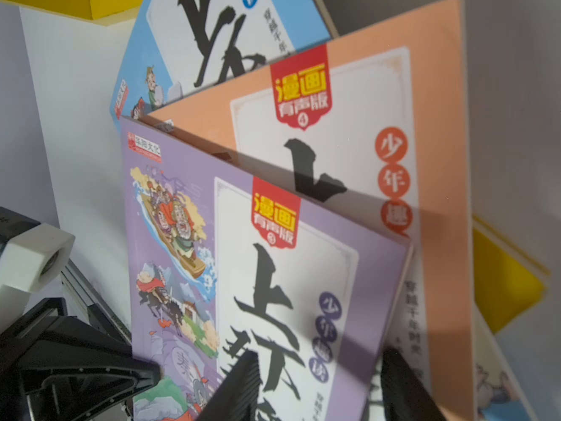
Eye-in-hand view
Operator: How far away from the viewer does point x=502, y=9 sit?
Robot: 0.073 meters
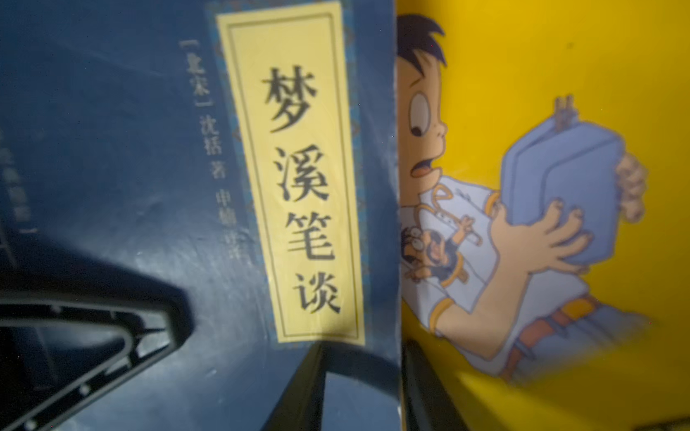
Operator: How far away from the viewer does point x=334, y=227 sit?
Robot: 0.077 meters
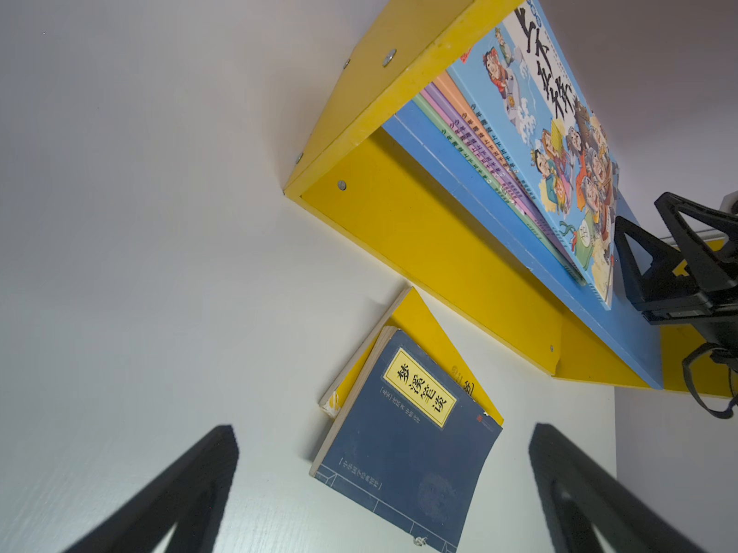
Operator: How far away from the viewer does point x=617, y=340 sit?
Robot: 0.317 meters
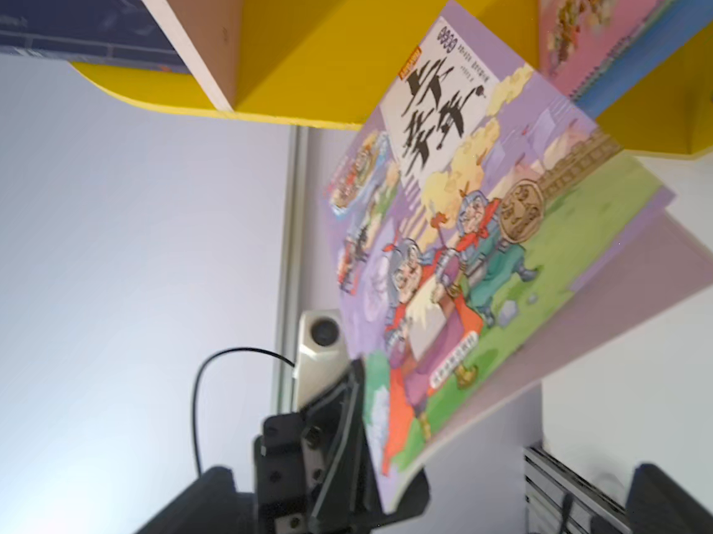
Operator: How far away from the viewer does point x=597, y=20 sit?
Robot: 0.235 meters
